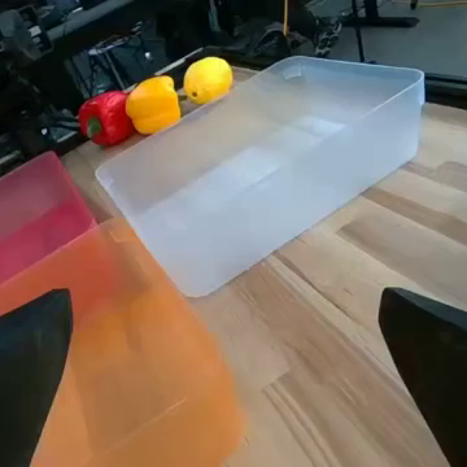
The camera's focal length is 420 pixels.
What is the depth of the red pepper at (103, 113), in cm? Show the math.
True size ≈ 7.5 cm
Edge pixels: (99, 95), (110, 144)
Apparent size = √((110 − 99)² + (144 − 95)²) = 50 px
Depth = focal length × true size / apparent size = 420 × 7.5 / 50 = 63.0 cm
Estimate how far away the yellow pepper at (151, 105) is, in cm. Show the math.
True size ≈ 7.4 cm
Edge pixels: (130, 116), (176, 93)
Apparent size = √((176 − 130)² + (116 − 93)²) = 51 px
Depth = focal length × true size / apparent size = 420 × 7.4 / 51 = 60.9 cm
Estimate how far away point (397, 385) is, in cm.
21.9
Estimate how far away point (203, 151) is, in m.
0.47
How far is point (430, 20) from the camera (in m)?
2.83
